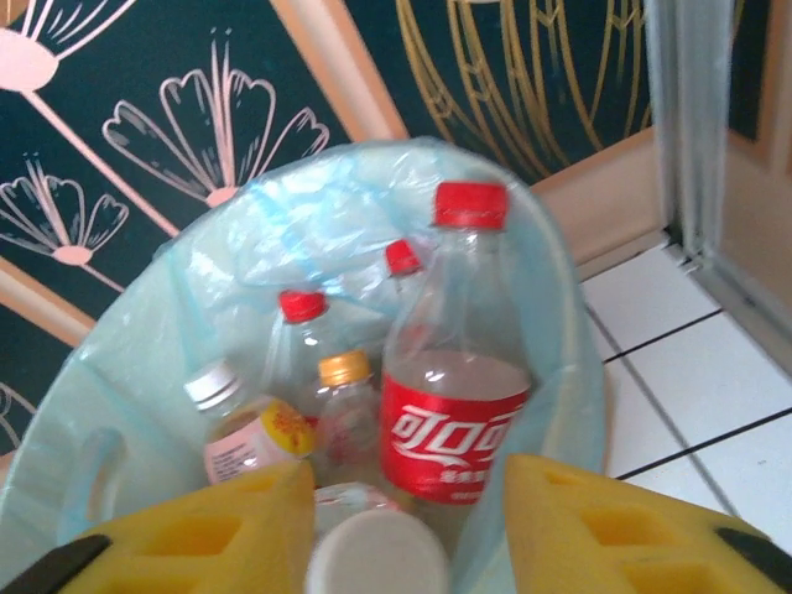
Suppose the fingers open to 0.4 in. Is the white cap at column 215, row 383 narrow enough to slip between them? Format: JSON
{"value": false}
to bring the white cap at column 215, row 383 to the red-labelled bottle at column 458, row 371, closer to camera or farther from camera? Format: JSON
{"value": "closer"}
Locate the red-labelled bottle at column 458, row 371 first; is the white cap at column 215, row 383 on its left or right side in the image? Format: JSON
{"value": "left"}
